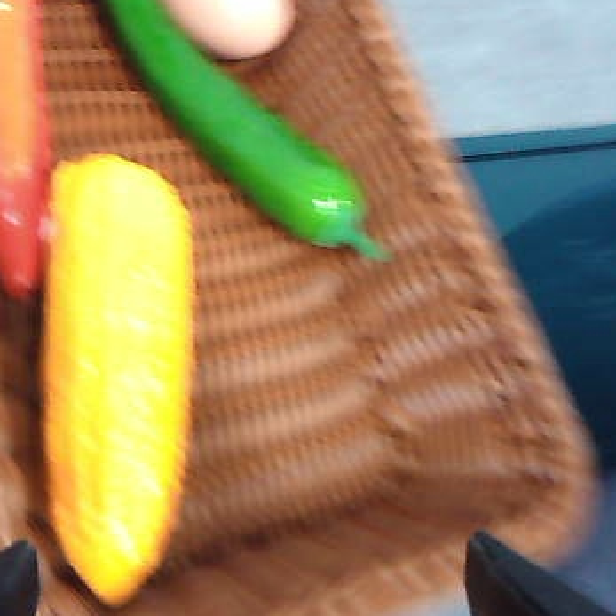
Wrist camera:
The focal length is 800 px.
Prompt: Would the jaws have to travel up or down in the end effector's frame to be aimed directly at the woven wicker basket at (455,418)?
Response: down

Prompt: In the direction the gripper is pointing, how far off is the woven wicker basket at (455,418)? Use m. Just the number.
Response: 0.164

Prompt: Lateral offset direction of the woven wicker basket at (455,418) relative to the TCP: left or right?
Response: right

